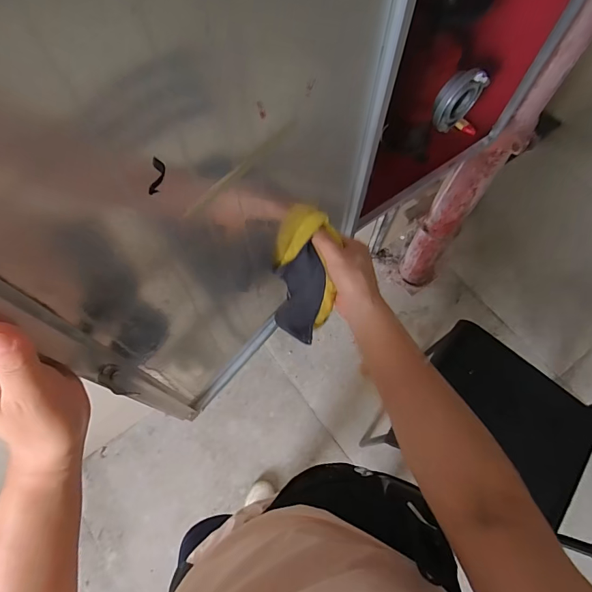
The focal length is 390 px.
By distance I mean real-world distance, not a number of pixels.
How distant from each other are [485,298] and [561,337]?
0.995 feet

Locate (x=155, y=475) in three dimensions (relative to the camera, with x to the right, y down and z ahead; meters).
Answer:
(-0.465, 0.594, 1.303)

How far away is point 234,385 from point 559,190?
1.636 m

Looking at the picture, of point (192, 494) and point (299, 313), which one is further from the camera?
point (192, 494)

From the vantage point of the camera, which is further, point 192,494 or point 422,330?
point 422,330

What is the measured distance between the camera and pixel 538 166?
5.879 ft

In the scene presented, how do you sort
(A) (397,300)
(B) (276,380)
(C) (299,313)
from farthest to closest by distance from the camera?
1. (A) (397,300)
2. (B) (276,380)
3. (C) (299,313)

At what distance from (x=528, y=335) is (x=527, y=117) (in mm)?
982

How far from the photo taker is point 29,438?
0.225 metres

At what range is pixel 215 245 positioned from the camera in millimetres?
1531

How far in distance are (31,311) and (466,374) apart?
1026 mm

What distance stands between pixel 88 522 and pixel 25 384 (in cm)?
141.9

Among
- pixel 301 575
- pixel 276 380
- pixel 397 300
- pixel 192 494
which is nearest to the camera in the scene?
pixel 301 575

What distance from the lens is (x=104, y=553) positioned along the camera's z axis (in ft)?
4.116

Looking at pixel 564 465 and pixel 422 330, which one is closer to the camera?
pixel 564 465

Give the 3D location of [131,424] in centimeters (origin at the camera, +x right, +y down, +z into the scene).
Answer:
(-57.3, 44.7, 137.2)

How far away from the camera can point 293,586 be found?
28.8 centimetres

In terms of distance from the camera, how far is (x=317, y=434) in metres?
1.358

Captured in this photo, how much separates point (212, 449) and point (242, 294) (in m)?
0.579

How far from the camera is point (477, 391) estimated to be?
3.325ft

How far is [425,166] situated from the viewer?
0.801m

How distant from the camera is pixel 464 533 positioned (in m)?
0.314

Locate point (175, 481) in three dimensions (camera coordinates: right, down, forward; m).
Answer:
(-0.393, 0.604, 1.287)
